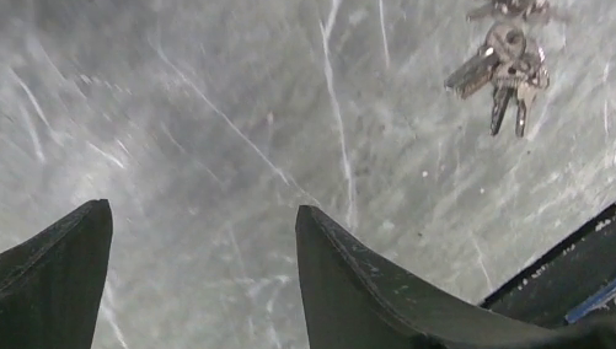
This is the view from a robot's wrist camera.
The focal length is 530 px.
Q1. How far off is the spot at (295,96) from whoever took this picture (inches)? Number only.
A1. 9.6

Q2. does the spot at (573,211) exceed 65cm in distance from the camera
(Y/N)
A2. N

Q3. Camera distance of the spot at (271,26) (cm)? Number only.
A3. 22.4

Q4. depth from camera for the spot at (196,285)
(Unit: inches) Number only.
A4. 10.5

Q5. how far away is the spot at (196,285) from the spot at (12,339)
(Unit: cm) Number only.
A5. 19.3

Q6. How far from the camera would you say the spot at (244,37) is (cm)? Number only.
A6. 22.1

